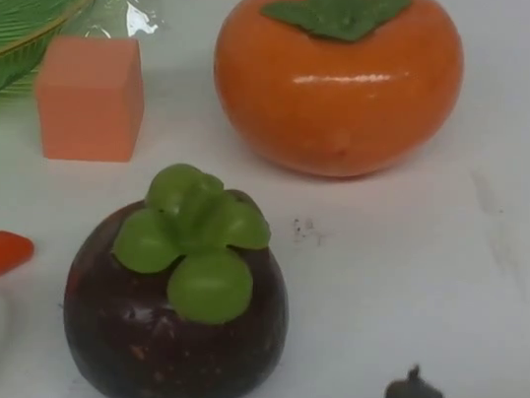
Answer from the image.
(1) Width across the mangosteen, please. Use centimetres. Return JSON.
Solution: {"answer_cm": 6.3}
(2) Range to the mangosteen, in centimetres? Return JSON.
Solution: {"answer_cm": 22.3}
